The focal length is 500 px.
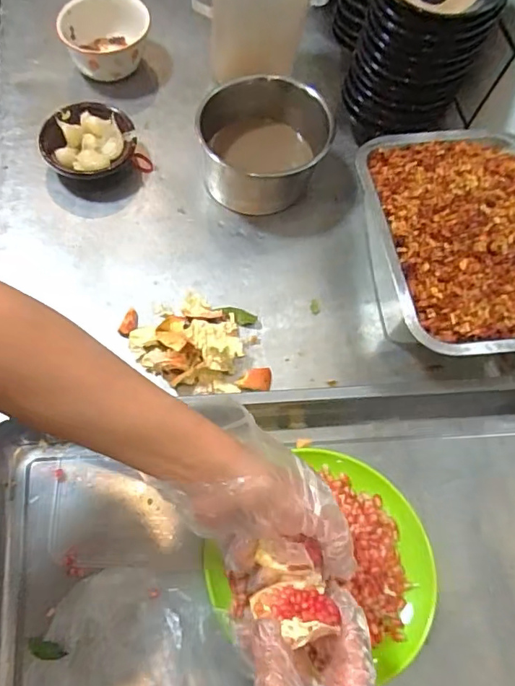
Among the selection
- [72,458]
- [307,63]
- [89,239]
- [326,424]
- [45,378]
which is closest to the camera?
[45,378]

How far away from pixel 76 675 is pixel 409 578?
301mm

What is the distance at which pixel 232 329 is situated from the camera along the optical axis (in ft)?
1.802

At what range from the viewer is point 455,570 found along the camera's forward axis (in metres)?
0.499

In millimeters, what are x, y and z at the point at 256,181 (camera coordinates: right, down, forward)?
(-9, -183, 582)

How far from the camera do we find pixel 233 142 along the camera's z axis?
26.80 inches

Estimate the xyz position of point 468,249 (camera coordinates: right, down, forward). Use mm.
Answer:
(189, -88, 522)

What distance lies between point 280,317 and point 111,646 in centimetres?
36.8

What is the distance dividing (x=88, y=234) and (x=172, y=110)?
0.224m

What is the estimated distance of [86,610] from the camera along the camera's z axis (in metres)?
0.419

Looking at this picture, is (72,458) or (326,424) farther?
(326,424)

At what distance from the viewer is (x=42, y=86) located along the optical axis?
68.8cm

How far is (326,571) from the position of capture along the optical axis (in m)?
0.365

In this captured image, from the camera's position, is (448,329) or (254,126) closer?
(448,329)

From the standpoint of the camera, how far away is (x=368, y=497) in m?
0.494

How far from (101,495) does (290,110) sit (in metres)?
0.523

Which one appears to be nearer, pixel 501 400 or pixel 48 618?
pixel 48 618

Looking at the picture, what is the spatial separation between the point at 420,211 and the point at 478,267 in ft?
0.258

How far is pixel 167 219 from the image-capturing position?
0.629m

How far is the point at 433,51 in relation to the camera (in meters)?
0.560

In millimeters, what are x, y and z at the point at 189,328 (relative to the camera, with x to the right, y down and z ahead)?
(-80, -16, 540)

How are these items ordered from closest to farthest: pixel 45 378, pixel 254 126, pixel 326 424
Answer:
pixel 45 378, pixel 326 424, pixel 254 126

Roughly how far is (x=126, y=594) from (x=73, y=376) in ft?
0.807
